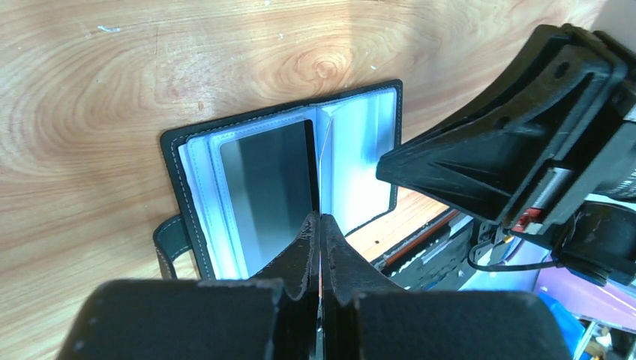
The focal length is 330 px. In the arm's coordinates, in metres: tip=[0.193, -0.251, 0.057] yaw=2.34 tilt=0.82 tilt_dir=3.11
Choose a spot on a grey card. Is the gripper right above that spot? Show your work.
Grey card: pixel (266, 187)
Where the gripper would land: (272, 192)
Error right in the picture ≈ -0.004 m
Error up in the picture ≈ 0.003 m
Picture right, in the arm's axes = (cos(yaw), sin(yaw)) = (cos(2.34), sin(2.34)) = (-0.696, 0.718)
Picture up, in the arm's axes = (-sin(yaw), cos(yaw)) = (-0.718, -0.696)
Move = error right · picture right + error up · picture up = -0.004 · (-0.696, 0.718) + 0.003 · (-0.718, -0.696) = (0.001, -0.005) m
New position = tip + move = (0.193, -0.251) + (0.001, -0.005) = (0.194, -0.256) m
Distance to move = √(0.001² + (-0.005)²) = 0.005 m
Lined up (within 0.02 m)? 0.005 < 0.02, so yes
